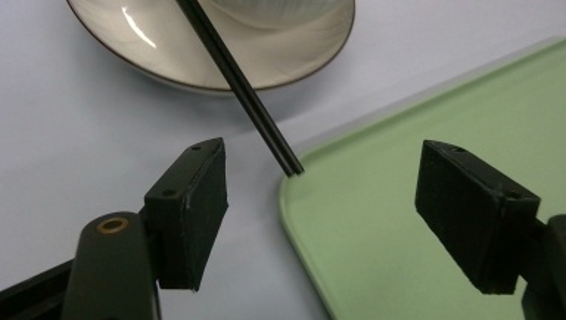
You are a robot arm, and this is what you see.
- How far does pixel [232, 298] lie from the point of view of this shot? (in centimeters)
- 16.2cm.
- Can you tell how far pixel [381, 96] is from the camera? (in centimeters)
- Depth: 23.5cm.
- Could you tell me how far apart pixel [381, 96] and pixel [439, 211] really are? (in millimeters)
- ~158mm
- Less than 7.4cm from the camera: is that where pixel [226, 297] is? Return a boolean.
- False
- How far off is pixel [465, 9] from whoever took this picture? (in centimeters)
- Its depth is about 30.2cm.
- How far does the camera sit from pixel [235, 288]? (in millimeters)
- 164mm from the camera.
